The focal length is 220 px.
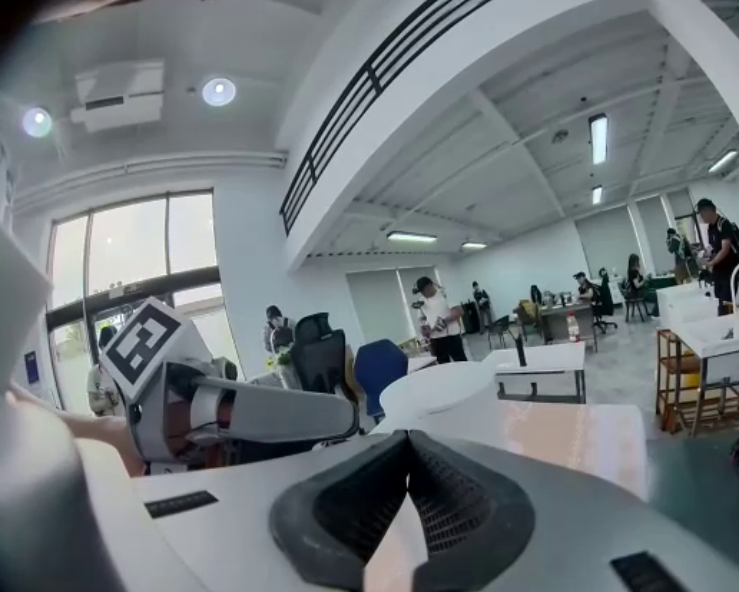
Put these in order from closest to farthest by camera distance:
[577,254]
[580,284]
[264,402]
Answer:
[264,402]
[580,284]
[577,254]

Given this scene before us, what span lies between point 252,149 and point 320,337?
463.9 centimetres

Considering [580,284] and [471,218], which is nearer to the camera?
[580,284]

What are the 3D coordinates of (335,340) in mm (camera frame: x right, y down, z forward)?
(-246, 315, 1537)

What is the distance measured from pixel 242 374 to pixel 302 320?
3088 mm

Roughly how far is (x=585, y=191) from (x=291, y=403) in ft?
19.418

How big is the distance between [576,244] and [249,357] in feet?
23.766

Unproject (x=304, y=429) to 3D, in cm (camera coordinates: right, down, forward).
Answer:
(-3.7, 7.0, 10.3)

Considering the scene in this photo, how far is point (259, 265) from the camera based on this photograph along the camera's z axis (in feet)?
12.931

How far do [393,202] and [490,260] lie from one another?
3553 millimetres

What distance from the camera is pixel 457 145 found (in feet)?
6.798

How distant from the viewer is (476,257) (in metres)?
5.442

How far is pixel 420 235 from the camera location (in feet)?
12.178

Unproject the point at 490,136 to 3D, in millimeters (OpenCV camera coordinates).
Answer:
(1251, -1824, 1921)

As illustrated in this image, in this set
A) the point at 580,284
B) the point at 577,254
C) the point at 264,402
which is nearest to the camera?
the point at 264,402

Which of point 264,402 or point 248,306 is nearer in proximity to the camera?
point 264,402

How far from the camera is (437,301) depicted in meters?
2.421

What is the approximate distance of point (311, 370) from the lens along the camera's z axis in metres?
1.357

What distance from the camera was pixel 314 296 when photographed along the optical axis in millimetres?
4322

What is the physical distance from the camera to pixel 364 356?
1706 millimetres

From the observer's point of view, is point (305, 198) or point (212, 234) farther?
point (212, 234)

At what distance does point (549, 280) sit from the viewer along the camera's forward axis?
13.651 ft

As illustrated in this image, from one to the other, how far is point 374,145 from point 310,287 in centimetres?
306.9
